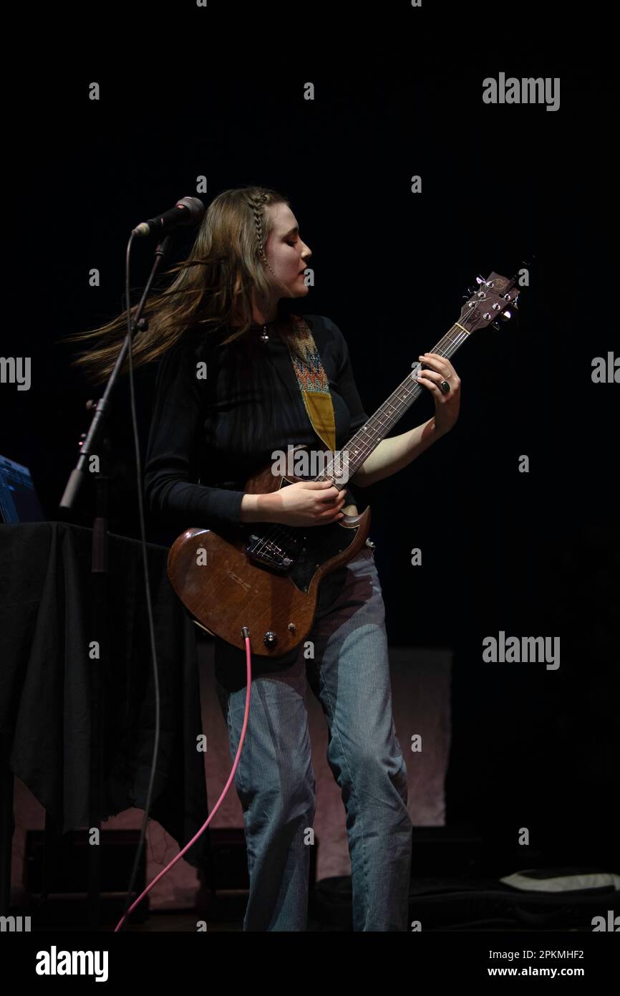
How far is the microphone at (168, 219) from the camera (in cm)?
228.3
